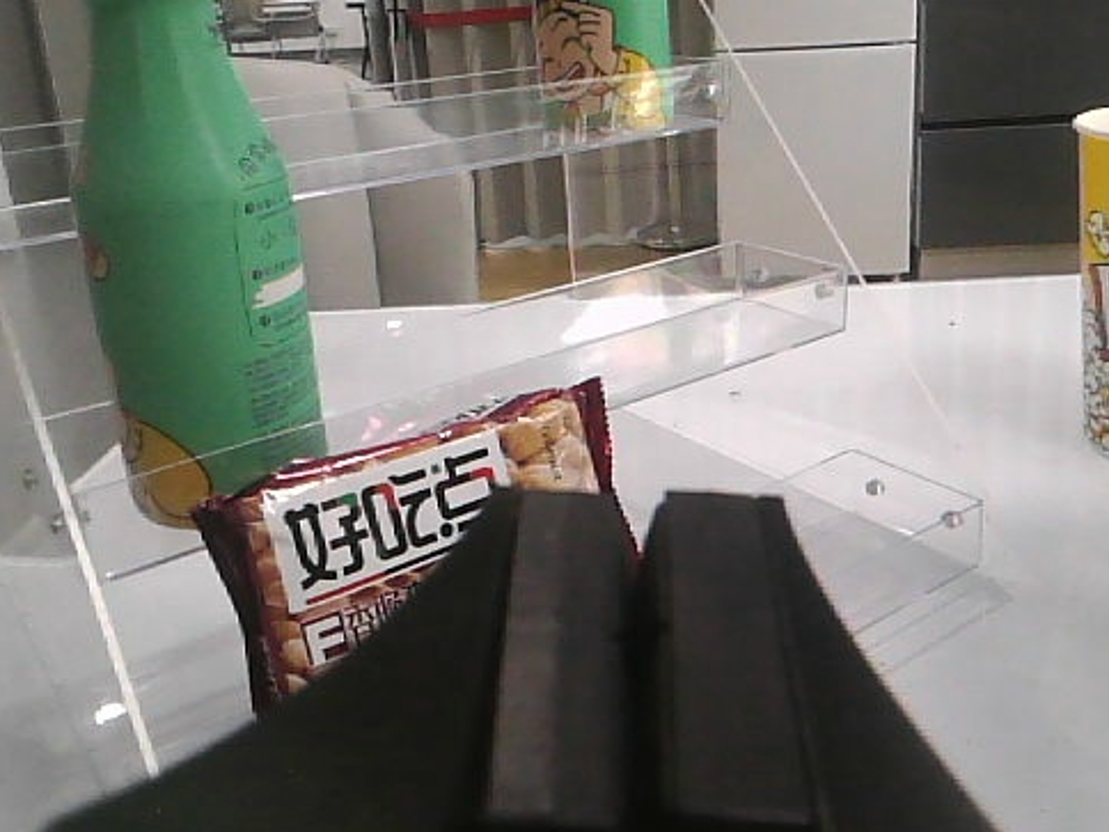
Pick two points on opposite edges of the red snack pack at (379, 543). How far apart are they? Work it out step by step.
Physical size: about 13.3 cm
Edge pixels: (235, 605), (608, 445)
Apparent size = sqrt((608 - 235)^2 + (605 - 445)^2) = 406 px
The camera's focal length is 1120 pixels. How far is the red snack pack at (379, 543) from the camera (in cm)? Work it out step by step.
Distance = focal length * physical size / apparent size = 1120 * 13.3 / 406 = 36.7 cm
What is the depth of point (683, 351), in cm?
47.8
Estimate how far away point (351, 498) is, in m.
0.346
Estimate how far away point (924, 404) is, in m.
0.690
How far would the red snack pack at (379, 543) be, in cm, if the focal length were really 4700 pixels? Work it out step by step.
Distance = focal length * physical size / apparent size = 4700 * 13.3 / 406 = 154.0 cm
